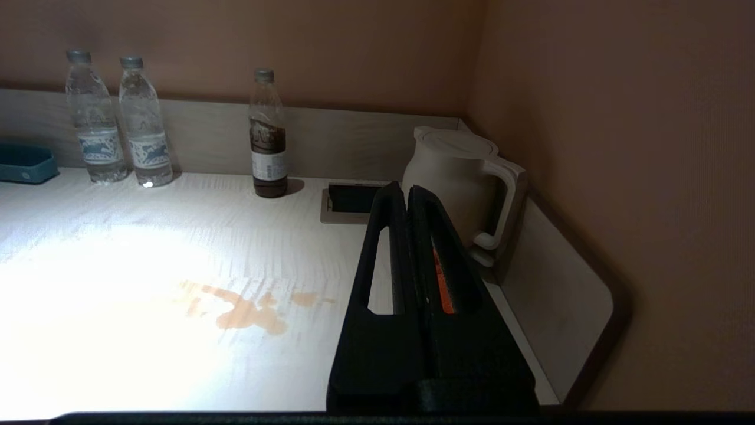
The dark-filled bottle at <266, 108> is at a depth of 63 centimetres.
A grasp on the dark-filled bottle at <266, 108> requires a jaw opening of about 6 centimetres.
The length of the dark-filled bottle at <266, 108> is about 22 centimetres.
